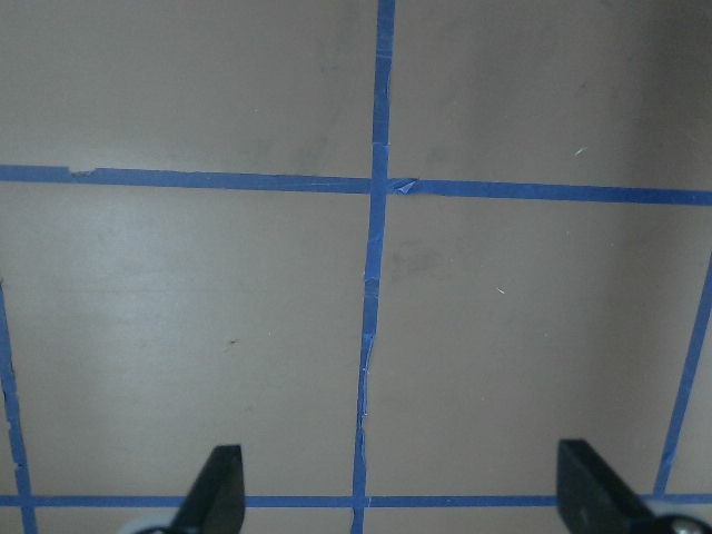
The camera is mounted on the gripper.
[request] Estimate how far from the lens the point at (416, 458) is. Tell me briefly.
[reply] The range from the camera to the point at (416, 458) is 38.4 cm.
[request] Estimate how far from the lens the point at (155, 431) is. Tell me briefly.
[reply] The range from the camera to the point at (155, 431) is 36.5 cm.
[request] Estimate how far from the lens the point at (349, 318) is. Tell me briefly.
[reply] The range from the camera to the point at (349, 318) is 35.0 cm.
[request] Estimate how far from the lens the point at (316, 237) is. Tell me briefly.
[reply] The range from the camera to the point at (316, 237) is 33.3 cm.
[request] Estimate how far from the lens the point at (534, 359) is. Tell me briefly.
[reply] The range from the camera to the point at (534, 359) is 36.7 cm.
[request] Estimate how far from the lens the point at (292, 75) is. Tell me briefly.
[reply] The range from the camera to the point at (292, 75) is 30.5 cm.
